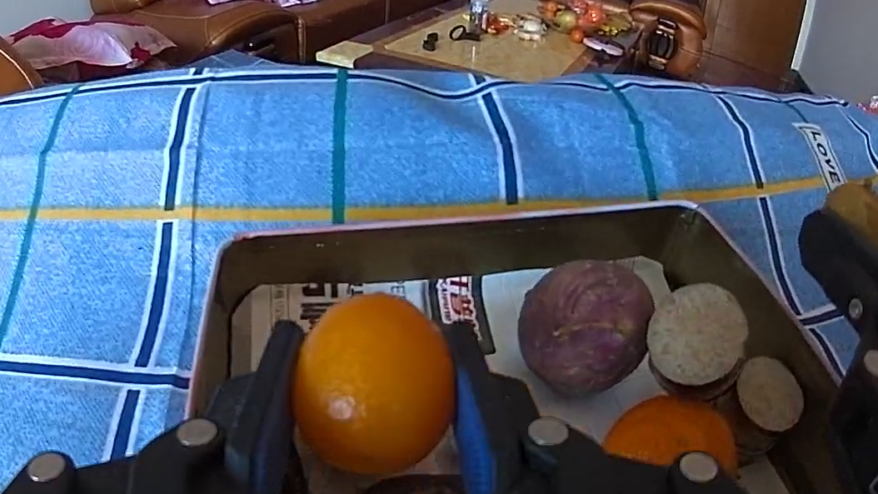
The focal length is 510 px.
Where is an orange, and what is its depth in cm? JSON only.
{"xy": [375, 384], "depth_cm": 9.3}
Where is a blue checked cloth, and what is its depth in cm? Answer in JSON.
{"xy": [22, 305], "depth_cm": 19.7}
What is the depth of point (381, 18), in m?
2.505
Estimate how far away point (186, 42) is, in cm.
168.6
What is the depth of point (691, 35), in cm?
247.4
